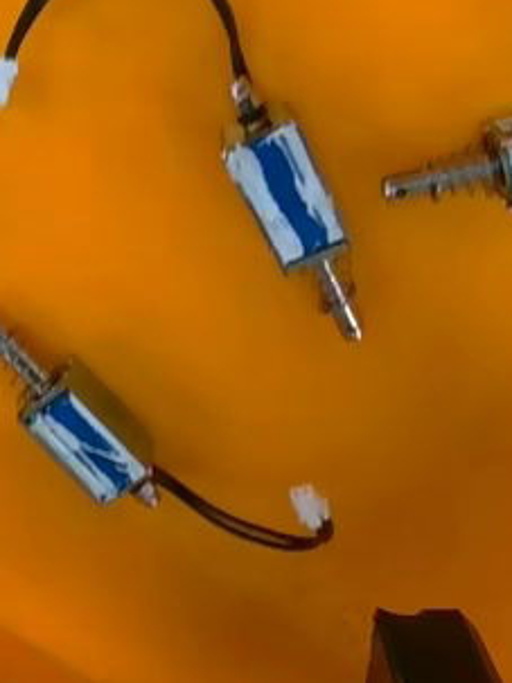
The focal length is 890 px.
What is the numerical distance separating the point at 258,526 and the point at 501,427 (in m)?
0.065

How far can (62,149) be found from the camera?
17.7 cm

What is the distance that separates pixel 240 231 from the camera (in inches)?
7.47

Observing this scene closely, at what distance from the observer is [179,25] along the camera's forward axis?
6.54 inches

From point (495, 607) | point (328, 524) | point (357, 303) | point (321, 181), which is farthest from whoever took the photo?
point (495, 607)

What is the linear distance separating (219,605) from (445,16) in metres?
0.159

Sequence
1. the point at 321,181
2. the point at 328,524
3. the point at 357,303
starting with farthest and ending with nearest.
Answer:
1. the point at 328,524
2. the point at 357,303
3. the point at 321,181

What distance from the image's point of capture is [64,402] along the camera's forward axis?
194mm

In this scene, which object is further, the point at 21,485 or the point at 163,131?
the point at 21,485

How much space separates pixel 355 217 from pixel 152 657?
0.454 feet

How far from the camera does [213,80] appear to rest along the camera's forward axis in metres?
0.172

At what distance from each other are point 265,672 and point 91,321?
0.119 m

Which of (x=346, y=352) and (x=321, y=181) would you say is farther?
(x=346, y=352)

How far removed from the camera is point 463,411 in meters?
0.218

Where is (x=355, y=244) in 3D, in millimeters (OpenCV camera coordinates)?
(21, -21, 193)

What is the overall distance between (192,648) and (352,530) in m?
0.058

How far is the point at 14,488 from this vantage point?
221 millimetres

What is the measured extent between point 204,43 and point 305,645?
166mm

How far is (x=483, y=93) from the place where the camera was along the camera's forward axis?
179 millimetres

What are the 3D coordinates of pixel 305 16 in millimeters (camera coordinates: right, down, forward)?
(10, -63, 168)

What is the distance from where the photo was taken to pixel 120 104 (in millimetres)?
173

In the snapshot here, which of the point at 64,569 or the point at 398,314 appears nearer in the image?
the point at 398,314

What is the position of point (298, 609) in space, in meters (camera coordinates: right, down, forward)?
(0.011, 0.070, 0.248)
